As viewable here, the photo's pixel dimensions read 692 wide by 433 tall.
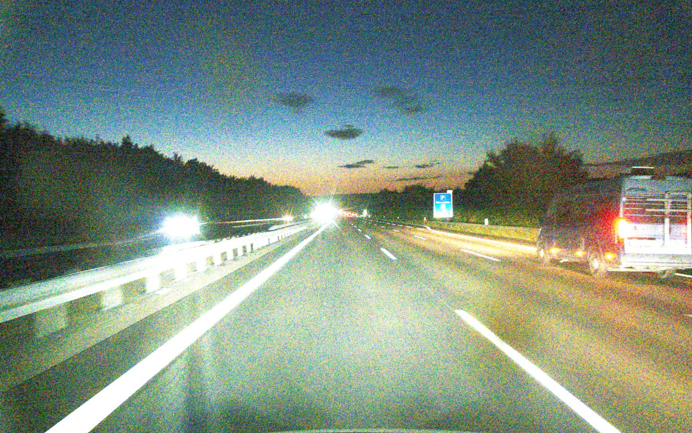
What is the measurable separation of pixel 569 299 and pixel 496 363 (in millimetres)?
5496

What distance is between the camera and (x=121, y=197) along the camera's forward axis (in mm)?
74312

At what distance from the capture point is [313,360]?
6239 millimetres

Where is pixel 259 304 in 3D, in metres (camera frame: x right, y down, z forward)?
(-1.57, 1.49, 9.92)

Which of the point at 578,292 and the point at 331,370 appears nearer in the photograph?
the point at 331,370

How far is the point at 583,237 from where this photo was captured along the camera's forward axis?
1603 cm

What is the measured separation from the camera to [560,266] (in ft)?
58.6

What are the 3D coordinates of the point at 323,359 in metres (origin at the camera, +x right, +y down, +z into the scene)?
(-0.30, 1.50, 6.25)

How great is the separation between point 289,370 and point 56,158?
5890 centimetres

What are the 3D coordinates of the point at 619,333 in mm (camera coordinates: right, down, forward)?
(3565, 1527, 7747)

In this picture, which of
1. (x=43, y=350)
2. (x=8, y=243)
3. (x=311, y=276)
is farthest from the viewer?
(x=8, y=243)

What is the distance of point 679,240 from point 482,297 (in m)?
5.02

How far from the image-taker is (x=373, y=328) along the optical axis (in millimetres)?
8036

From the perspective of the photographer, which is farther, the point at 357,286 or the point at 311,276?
the point at 311,276

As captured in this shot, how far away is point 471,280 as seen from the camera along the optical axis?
14.0 metres

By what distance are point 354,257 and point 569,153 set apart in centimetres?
3214

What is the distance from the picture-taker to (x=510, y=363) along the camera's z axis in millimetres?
6165

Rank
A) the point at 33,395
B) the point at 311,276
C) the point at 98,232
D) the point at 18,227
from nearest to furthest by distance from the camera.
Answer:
1. the point at 33,395
2. the point at 311,276
3. the point at 18,227
4. the point at 98,232

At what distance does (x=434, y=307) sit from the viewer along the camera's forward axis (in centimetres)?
978

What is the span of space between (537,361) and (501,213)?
52.9 metres

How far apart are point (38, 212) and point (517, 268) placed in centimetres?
4772

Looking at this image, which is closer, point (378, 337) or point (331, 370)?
point (331, 370)

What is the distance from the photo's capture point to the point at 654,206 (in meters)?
12.7
